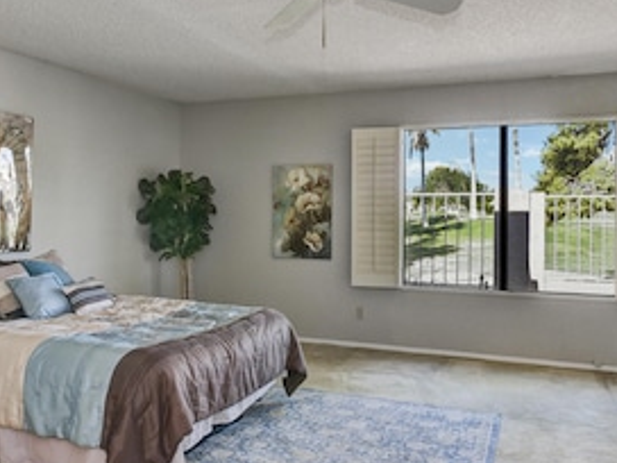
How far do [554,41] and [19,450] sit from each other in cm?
451

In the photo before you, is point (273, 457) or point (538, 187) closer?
point (273, 457)

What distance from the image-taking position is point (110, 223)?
581cm

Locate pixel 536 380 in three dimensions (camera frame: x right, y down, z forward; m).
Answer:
(1.97, 1.27, 5.09)

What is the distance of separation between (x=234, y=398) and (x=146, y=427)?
0.76 meters

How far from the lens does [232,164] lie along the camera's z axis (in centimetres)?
678

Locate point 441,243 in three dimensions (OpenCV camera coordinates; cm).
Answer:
(137, 11, 602)

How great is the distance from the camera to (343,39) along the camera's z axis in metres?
4.35

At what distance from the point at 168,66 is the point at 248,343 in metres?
2.71

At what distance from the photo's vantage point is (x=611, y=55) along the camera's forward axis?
4747mm

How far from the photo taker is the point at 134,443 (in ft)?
9.46

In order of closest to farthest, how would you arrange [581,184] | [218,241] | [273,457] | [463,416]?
[273,457] → [463,416] → [581,184] → [218,241]

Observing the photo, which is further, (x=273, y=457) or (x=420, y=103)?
(x=420, y=103)

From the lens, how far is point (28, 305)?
397cm

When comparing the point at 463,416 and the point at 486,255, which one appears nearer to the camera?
the point at 463,416

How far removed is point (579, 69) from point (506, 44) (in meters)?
1.17

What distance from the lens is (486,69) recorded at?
5212mm

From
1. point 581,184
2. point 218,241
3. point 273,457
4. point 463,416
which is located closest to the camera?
point 273,457

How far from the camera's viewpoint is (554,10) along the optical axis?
3.72 m

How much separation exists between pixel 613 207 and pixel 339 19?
3.22 metres

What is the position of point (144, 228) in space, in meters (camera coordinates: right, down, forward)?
(-1.79, -0.05, 6.30)

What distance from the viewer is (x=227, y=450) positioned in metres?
3.51

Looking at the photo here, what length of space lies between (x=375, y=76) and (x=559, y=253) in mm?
2438
